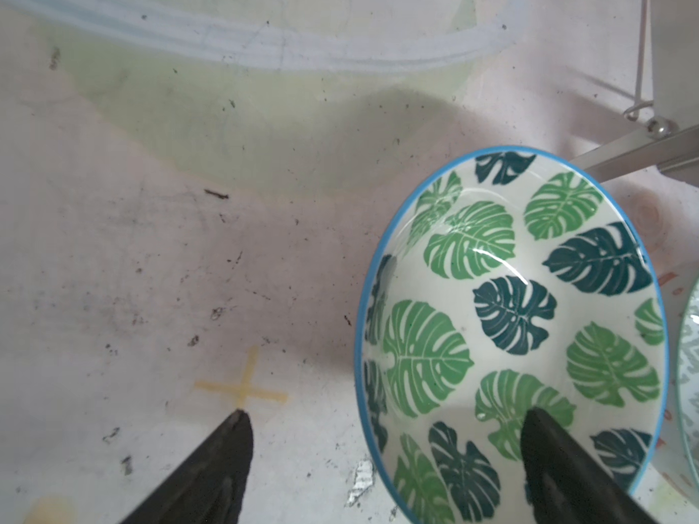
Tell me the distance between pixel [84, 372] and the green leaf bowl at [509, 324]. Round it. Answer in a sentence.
That's roughly 17 centimetres.
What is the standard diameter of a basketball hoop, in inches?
A standard basketball hoop has an inside diameter of 18 inches.
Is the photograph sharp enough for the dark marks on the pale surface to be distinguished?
Yes, the dark marks on the pale surface can be clearly distinguished.
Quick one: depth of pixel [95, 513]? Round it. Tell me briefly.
Depth: 13 centimetres.
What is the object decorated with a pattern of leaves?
The object decorated with a pattern of leaves is a bowl.
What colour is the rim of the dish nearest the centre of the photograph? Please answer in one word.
Blue
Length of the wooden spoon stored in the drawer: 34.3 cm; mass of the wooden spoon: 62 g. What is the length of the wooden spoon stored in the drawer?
The wooden spoon stored in the drawer is 34.3 cm long.
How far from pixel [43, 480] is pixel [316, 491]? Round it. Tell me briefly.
Somewhere around 9 centimetres.
